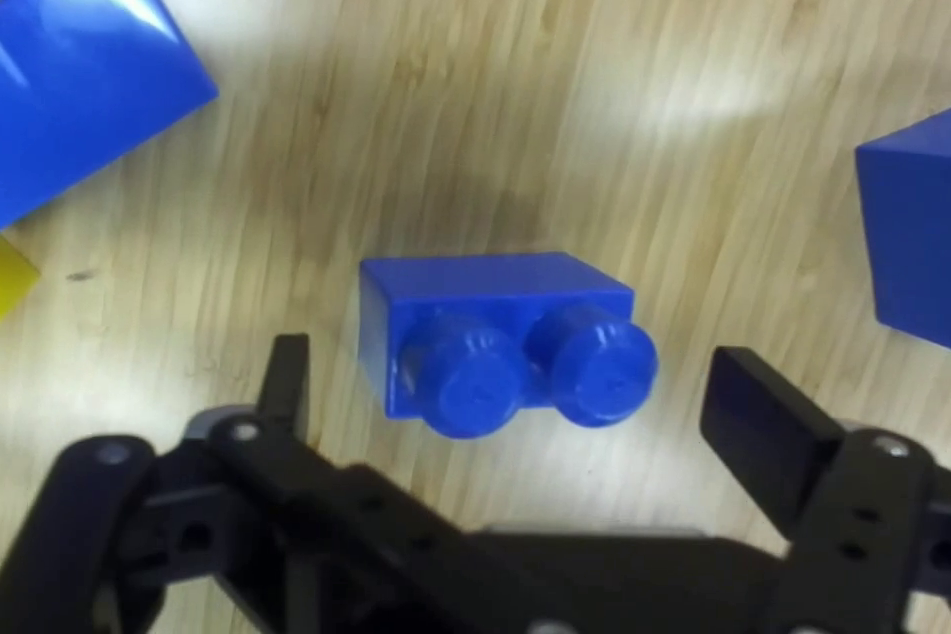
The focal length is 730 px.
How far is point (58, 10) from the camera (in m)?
0.15
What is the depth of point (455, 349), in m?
0.16
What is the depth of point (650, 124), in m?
0.21
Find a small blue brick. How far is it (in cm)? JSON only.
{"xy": [915, 167], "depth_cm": 21.0}
